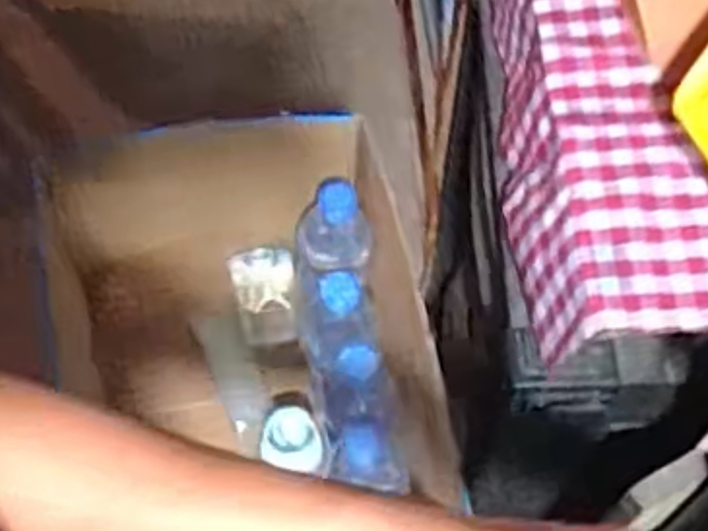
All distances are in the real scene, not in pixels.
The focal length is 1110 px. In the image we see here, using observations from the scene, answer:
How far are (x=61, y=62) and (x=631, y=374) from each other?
1.296 metres

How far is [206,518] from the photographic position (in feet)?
1.482

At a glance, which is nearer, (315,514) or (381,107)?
(315,514)

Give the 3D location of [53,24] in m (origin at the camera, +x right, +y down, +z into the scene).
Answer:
(-0.478, -0.382, 1.800)

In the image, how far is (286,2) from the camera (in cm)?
176.6

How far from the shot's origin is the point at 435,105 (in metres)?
1.389

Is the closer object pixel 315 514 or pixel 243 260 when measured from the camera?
pixel 315 514

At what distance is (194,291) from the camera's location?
43.70 inches

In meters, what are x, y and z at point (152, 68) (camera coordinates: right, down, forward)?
(-0.323, -0.314, 1.808)

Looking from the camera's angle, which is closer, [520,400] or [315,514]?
[315,514]

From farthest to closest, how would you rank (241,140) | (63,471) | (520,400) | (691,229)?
(241,140), (520,400), (691,229), (63,471)

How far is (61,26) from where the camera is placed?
1.802 m

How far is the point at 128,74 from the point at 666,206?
4.140ft

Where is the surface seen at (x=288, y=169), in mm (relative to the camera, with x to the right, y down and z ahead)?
(-58, -84, 985)

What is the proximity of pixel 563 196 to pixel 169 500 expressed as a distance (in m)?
0.389

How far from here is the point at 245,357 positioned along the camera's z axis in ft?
3.616

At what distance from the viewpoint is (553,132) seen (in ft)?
2.473

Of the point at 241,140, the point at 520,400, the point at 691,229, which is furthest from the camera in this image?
the point at 241,140

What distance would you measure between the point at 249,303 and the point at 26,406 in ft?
2.160

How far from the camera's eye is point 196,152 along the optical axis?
0.951 meters

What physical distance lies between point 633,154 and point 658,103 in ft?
0.149

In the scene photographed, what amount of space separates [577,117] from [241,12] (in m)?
1.091

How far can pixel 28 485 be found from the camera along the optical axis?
0.441 m
